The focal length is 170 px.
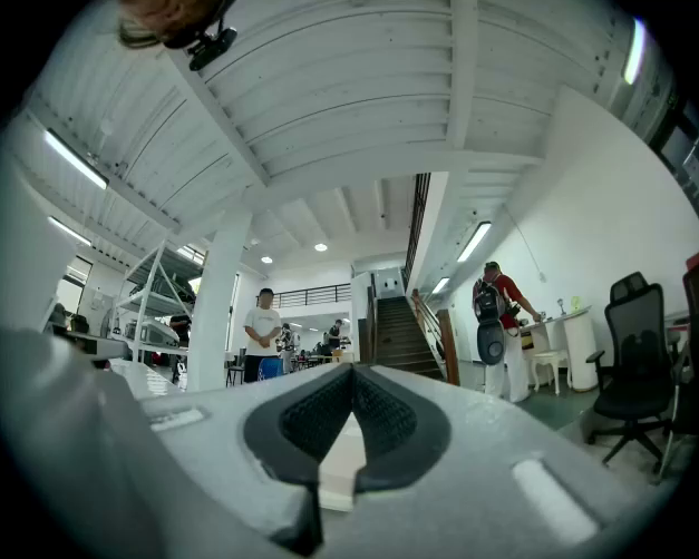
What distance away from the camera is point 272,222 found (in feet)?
22.785

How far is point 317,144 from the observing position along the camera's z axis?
141.1 centimetres

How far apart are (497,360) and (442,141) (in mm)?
2381

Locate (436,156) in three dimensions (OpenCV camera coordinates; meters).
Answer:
(0.836, -1.201, 1.304)

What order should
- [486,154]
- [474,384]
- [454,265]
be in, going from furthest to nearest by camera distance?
[454,265] > [474,384] > [486,154]

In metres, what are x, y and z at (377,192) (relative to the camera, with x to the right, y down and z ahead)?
(1.098, -3.502, 6.221)

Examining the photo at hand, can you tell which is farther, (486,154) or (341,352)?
(341,352)

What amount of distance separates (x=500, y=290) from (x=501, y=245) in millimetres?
1503

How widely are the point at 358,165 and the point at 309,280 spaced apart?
7330 mm

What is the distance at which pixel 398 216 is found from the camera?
749.9 centimetres

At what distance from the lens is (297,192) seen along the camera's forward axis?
1.679 m

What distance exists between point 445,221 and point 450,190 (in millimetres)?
571

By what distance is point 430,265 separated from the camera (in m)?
3.496

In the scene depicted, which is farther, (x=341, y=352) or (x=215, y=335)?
(x=341, y=352)

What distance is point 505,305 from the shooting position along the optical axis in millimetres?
1433

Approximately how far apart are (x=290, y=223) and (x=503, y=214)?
7.485 metres

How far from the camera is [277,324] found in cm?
227.2

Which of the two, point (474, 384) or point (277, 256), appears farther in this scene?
point (277, 256)

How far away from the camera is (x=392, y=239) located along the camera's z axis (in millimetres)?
8066

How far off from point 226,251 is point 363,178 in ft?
5.205

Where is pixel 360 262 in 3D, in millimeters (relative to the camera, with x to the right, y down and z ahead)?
(576, -895, 8650)

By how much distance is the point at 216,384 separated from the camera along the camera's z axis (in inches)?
43.18

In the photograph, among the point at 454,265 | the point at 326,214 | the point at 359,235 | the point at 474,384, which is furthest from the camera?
the point at 359,235
